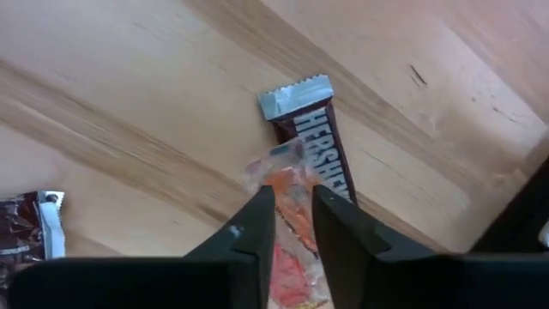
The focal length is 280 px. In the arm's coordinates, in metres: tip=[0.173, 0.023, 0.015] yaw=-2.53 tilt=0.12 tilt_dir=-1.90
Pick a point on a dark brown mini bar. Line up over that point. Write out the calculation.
Dark brown mini bar: pixel (316, 141)
Going straight down, the gripper lands at: (291, 178)
Offset right in the image ~ 0.011 m
Offset up in the image ~ 0.018 m
Image right, in the arm's axes = (cos(yaw), sin(yaw)) = (cos(-2.53), sin(-2.53)) = (-0.819, -0.574)
Image up, in the arm's axes = (-sin(yaw), cos(yaw)) = (0.574, -0.819)
Move = offset right * image right + offset up * image up = 0.011 * (-0.819, -0.574) + 0.018 * (0.574, -0.819) = (0.001, -0.021) m
New position = tip + move = (0.173, 0.023) + (0.001, -0.021) = (0.174, 0.002) m
Distance to move = sqrt(0.001**2 + (-0.021)**2) = 0.021 m
Lined up before moving (within 0.02 m)? 0.021 >= 0.02, so no
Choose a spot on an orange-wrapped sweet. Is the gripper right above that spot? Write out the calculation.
Orange-wrapped sweet: pixel (290, 249)
Going straight down, the gripper lands at: (291, 178)
Offset right in the image ~ 0.000 m
Offset up in the image ~ -0.038 m
Image right, in the arm's axes = (cos(yaw), sin(yaw)) = (cos(-2.53), sin(-2.53)) = (-0.819, -0.574)
Image up, in the arm's axes = (-sin(yaw), cos(yaw)) = (0.574, -0.819)
Move = offset right * image right + offset up * image up = 0.000 * (-0.819, -0.574) + (-0.038) * (0.574, -0.819) = (-0.022, 0.031) m
New position = tip + move = (0.173, 0.023) + (-0.022, 0.031) = (0.151, 0.054) m
Distance to move = sqrt((-0.022)**2 + 0.031**2) = 0.038 m
Lined up (within 0.02 m)? 0.038 >= 0.02, so no
